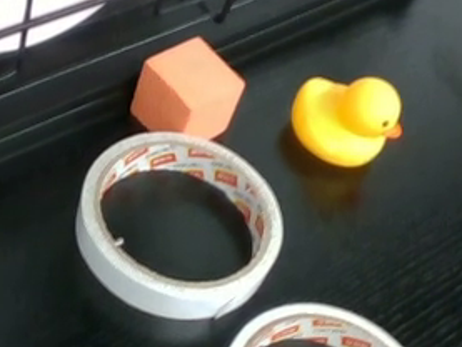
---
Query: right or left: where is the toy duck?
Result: Right.
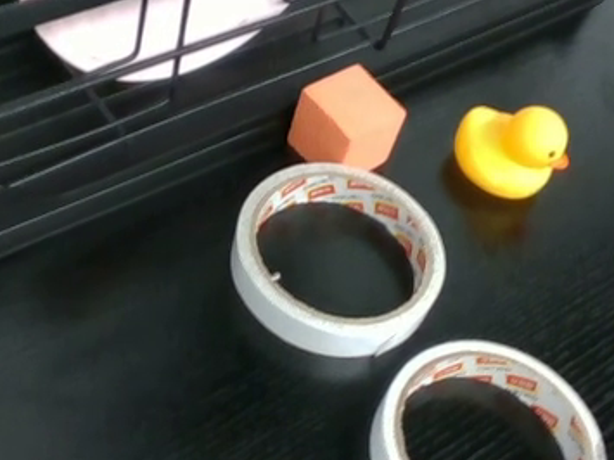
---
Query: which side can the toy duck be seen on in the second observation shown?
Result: Right.
